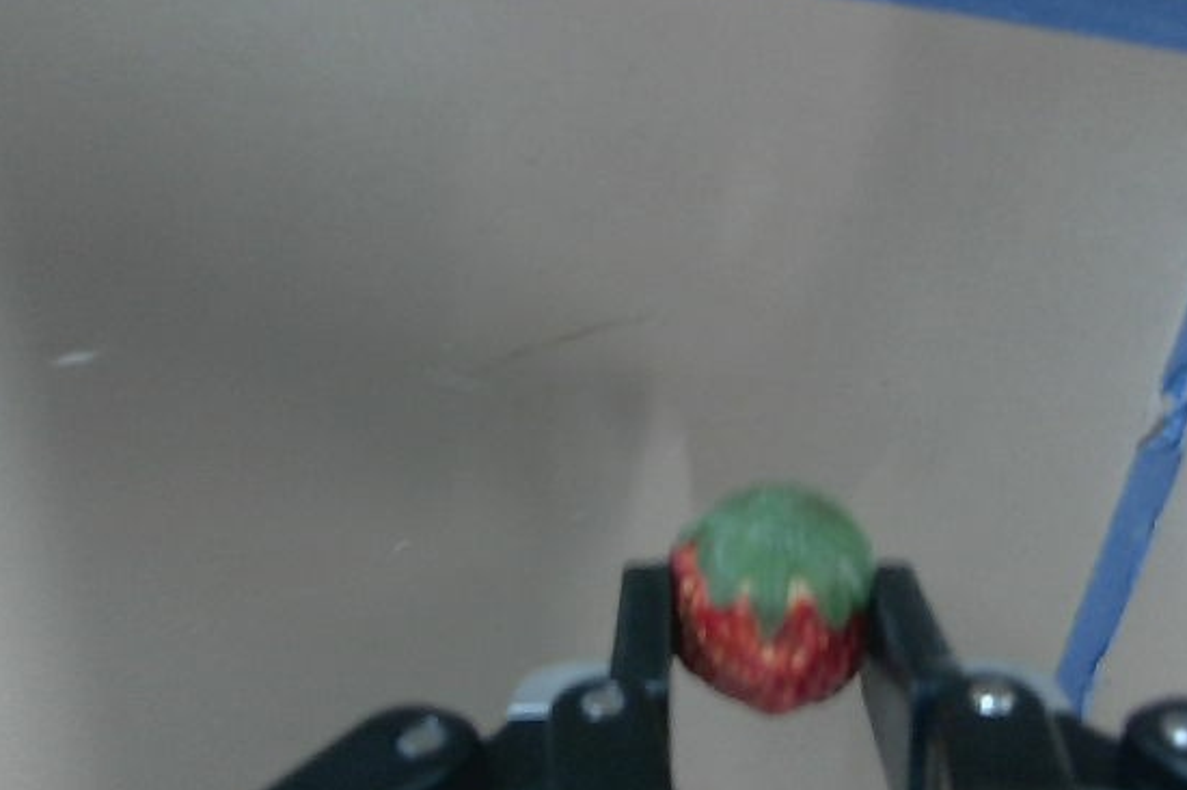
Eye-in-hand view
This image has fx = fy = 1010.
> distance camera the strawberry
~13.9 cm.
> What's the strawberry's width?
~2.7 cm.
